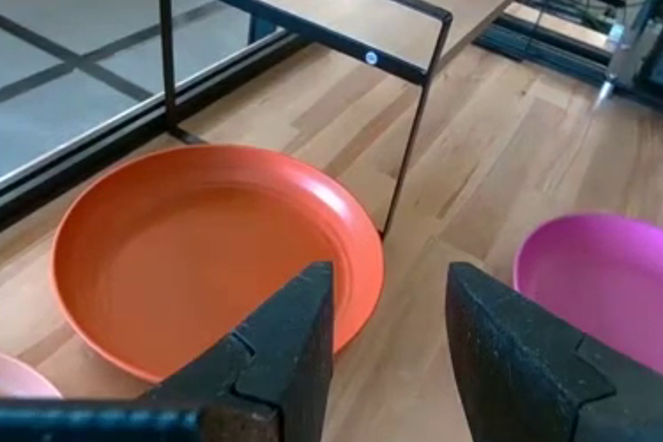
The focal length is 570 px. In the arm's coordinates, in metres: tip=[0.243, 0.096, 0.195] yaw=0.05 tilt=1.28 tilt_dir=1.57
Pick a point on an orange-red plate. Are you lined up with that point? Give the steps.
Orange-red plate: pixel (205, 221)
Spot straight below the gripper: below the picture
Gap right in the picture ~ -0.077 m
Gap up in the picture ~ 0.228 m
Picture right, in the arm's axes = (cos(yaw), sin(yaw)) = (cos(0.05), sin(0.05)) = (0.999, 0.050)
Picture up, in the arm's axes = (-sin(yaw), cos(yaw)) = (-0.050, 0.999)
Move = gap right * picture right + gap up * picture up = -0.077 * (0.999, 0.050) + 0.228 * (-0.050, 0.999) = (-0.088, 0.224) m
Target = tip + move = (0.243, 0.096) + (-0.088, 0.224) = (0.155, 0.320) m
Length of the move = sqrt((-0.088)**2 + 0.224**2) = 0.241 m
Lined up (within 0.02 m)? 0.241 >= 0.02, so no
